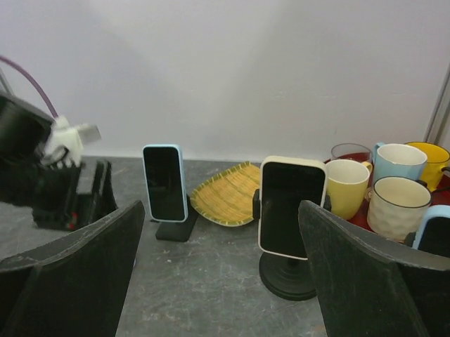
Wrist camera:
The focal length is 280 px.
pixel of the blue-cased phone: (165, 182)
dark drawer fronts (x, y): No dark drawer fronts visible
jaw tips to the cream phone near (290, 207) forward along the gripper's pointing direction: 4 in
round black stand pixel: (288, 277)
